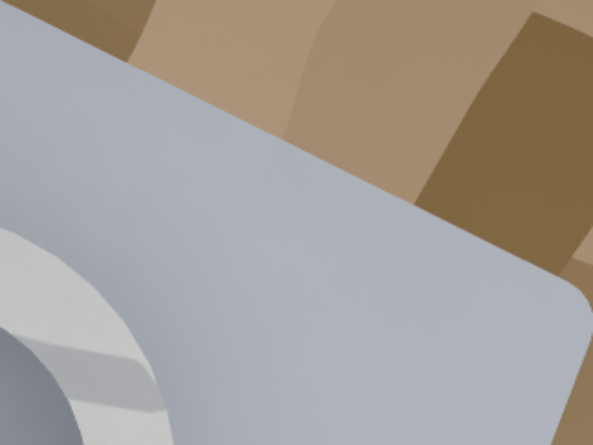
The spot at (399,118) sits 21 cm from the camera.
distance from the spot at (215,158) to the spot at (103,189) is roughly 3 cm
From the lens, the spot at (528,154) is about 21 cm away.
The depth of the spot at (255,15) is 20 cm.
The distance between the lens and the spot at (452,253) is 20 cm.
